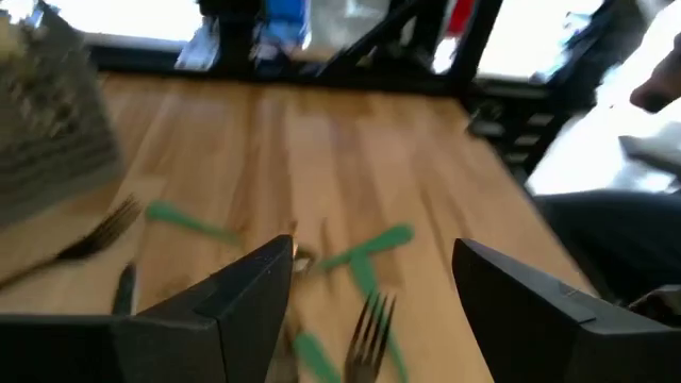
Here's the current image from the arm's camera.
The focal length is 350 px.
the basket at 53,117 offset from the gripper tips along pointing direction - 19 cm.
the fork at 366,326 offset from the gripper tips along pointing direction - 13 cm.
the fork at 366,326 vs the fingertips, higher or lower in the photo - Lower.
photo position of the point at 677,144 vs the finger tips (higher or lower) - Higher.
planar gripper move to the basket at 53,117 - Left: 25 cm, up: 2 cm.
